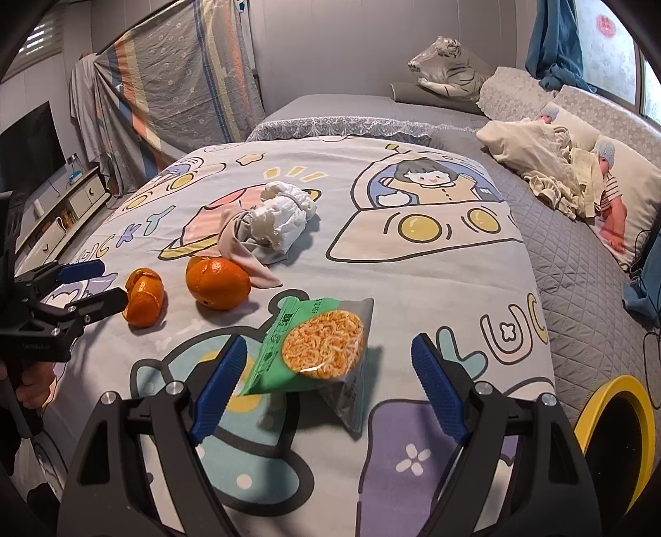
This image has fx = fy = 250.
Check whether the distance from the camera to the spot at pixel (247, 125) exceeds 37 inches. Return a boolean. True
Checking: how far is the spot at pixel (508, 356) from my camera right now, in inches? I'd estimate 5.7 inches.
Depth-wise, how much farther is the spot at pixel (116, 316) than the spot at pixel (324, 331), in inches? It's 2.2 inches farther away.
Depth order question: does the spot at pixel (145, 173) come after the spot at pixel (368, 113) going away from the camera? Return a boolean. True
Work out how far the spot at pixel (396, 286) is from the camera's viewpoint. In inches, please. I'd estimate 8.0 inches.
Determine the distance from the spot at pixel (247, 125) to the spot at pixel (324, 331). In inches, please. I'd say 74.1 inches.
